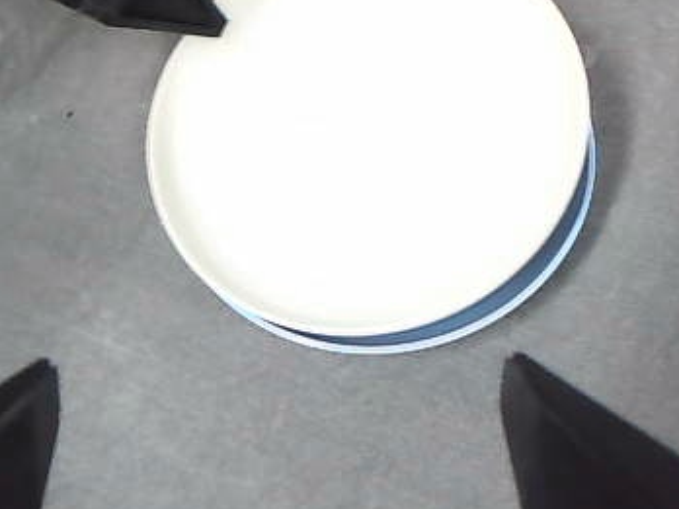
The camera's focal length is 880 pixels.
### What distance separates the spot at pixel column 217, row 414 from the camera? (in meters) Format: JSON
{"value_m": 0.398}

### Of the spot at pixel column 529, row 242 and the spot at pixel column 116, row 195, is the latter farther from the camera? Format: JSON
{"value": true}

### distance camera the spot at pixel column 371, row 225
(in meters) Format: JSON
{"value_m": 0.401}

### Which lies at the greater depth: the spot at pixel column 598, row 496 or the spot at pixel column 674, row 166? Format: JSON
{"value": "spot at pixel column 674, row 166"}

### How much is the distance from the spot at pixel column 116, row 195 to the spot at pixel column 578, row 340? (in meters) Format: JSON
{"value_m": 0.234}

